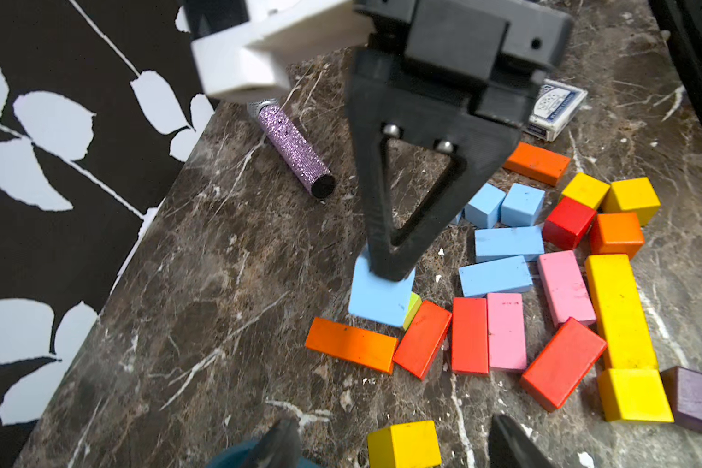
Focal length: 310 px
How far forward, along the gripper's axis, is the blue block at <502, 275> from the tips of the jaws in centimeters? Round it.
18 cm.
how far ahead along the gripper direction is the yellow block at <403, 446>
In centimeters, please. Round it.
8 cm.
From the jaws, how far left or right is the blue block at <502, 275> in centimeters? Round it.
Right 10 cm.
Fingertips: closer than 20 cm to the blue cube at <523, 204>? Reply YES or NO.
NO.
In order to align with the yellow block at <403, 446>, should the arm translate left or right?
Right.
wrist cam says up or down from the gripper's centerline for the yellow block at <403, 446>?
Down.
